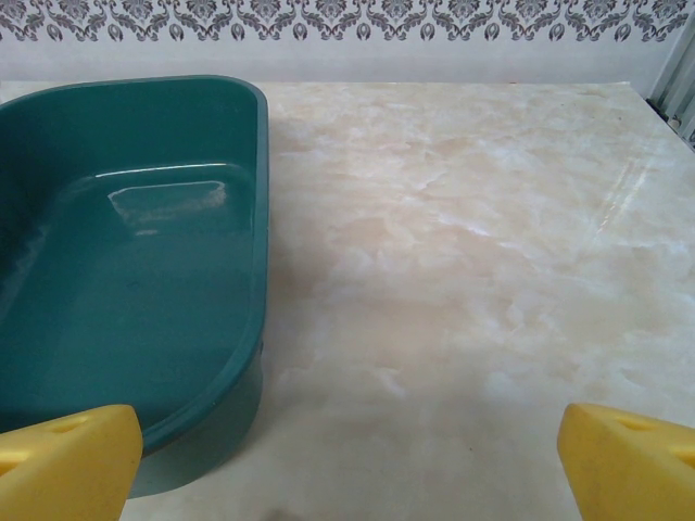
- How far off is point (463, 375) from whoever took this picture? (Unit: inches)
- 7.8 in or so.
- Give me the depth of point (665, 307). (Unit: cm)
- Its depth is about 22.5 cm.
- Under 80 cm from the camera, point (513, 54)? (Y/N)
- Y
